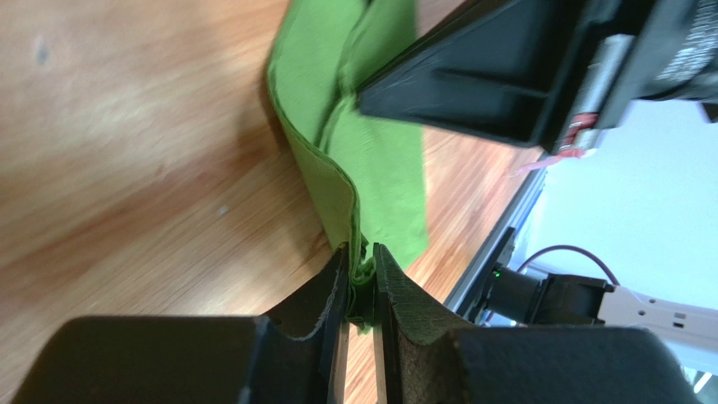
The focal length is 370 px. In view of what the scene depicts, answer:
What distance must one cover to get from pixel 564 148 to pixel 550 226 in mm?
674

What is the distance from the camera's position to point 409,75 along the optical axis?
15.3 cm

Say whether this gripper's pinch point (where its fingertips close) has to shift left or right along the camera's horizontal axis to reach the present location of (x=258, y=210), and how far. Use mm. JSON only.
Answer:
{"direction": "left", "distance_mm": 41}

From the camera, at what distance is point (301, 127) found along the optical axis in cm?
14.7

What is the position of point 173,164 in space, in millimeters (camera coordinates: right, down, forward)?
(-58, -12, 111)

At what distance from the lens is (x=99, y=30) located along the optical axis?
8.7 cm

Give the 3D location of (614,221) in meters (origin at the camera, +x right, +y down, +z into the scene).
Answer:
(0.470, 0.031, 0.677)

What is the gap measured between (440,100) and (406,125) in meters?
0.033

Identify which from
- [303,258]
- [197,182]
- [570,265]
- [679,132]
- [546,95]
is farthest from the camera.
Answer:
[570,265]

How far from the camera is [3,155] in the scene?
0.261 ft

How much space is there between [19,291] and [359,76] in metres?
0.138

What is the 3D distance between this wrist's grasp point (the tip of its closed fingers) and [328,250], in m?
0.046

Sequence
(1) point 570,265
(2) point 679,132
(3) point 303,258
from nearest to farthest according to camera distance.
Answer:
(3) point 303,258 < (2) point 679,132 < (1) point 570,265

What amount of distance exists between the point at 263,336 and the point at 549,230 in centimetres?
82.4

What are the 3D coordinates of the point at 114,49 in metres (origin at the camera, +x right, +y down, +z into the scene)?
(-0.063, -0.039, 0.090)

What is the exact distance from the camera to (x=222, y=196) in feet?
0.420

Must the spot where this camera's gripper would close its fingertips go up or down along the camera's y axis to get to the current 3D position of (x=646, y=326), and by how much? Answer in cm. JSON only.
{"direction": "down", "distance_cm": 10.1}

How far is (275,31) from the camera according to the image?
126 mm

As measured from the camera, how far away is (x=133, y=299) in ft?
0.370

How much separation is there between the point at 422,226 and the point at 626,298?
28.4 centimetres

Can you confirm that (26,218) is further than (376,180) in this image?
No

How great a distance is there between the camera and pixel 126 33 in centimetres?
9.1

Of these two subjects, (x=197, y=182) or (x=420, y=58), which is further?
(x=420, y=58)

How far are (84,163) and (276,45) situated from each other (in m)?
0.070

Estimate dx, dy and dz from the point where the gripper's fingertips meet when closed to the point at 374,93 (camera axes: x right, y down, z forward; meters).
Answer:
(0.005, -0.067, 0.008)

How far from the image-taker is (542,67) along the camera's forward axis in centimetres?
15.0

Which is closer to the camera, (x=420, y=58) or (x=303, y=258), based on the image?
(x=420, y=58)
